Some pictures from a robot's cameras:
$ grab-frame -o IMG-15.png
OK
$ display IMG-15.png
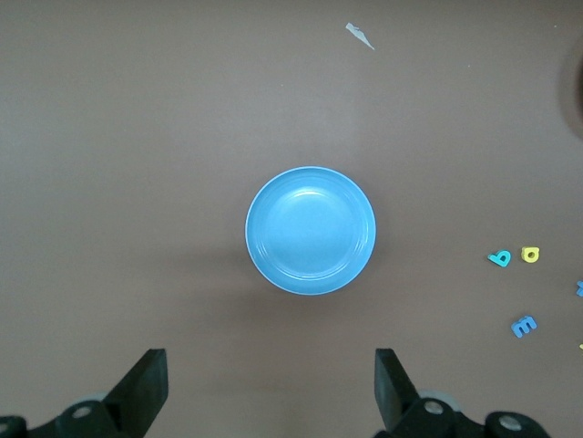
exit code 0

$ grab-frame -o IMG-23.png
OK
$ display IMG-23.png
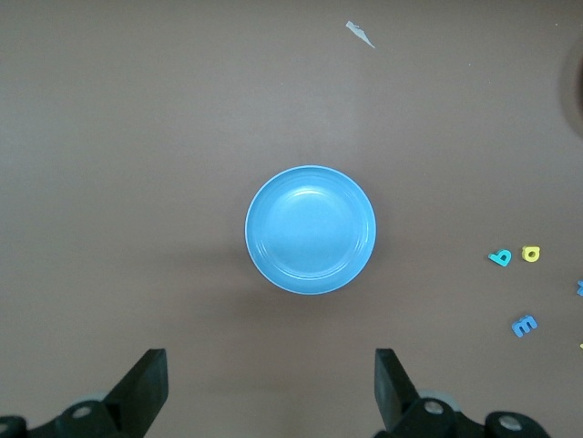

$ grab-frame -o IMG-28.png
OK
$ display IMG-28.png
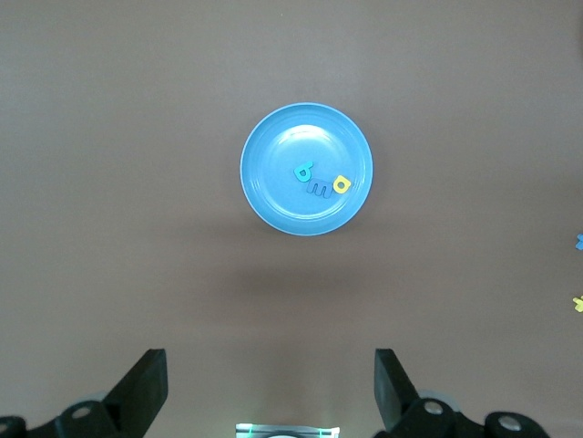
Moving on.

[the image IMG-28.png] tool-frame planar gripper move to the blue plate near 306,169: right: 2.8 centimeters; up: 11.1 centimeters
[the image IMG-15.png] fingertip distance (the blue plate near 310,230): 39.3 centimeters
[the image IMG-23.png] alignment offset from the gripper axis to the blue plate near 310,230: right: 3.4 centimeters; up: 1.7 centimeters
